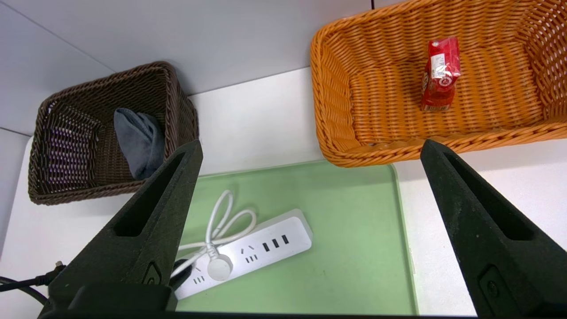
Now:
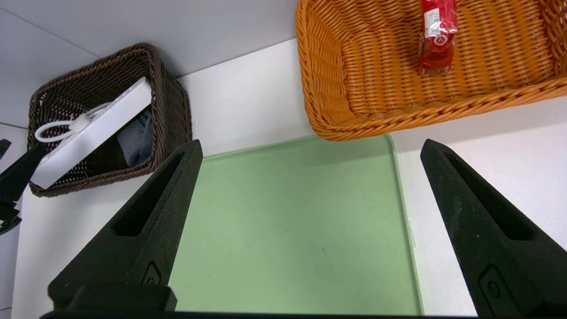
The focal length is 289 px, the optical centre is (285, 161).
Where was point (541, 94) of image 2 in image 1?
[534, 136]
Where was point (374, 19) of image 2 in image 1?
[381, 57]
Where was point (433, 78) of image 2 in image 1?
[434, 114]
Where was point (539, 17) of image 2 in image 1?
[529, 67]
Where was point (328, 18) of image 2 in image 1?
[339, 53]
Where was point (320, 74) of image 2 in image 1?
[331, 103]
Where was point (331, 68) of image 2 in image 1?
[340, 98]
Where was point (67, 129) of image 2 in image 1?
[72, 138]
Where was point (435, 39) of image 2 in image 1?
[440, 80]
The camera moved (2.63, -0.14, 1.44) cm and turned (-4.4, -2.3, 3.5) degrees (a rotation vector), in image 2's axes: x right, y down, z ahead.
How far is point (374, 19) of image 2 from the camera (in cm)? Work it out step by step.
Same point in image 1: (381, 57)
Lens distortion: small
Without the rotation = (381, 57) rotated by (4.4, 2.3, -3.5) degrees = (390, 23)
Parallax in x = 390 − 374 = 16 px
Pixels from centre = 390 − 285 = 105 px
Depth = (focal length × move right − pixels from centre × move ahead) ÷ parallax = (289 × 2.63 − 105 × 1.44) ÷ 16 = (760.07 − 151.2) ÷ 16 = 608.87 ÷ 16 = 38.1 cm
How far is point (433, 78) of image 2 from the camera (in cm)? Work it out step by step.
Same point in image 1: (434, 114)
Lens distortion: small
Without the rotation = (434, 114) rotated by (4.4, 2.3, -3.5) degrees = (448, 80)
Parallax in x = 448 − 433 = 15 px
Pixels from centre = 448 − 285 = 163 px
Depth = (focal length × move right − pixels from centre × move ahead) ÷ parallax = (289 × 2.63 − 163 × 1.44) ÷ 15 = (760.07 − 234.72) ÷ 15 = 525.35 ÷ 15 = 35.0 cm
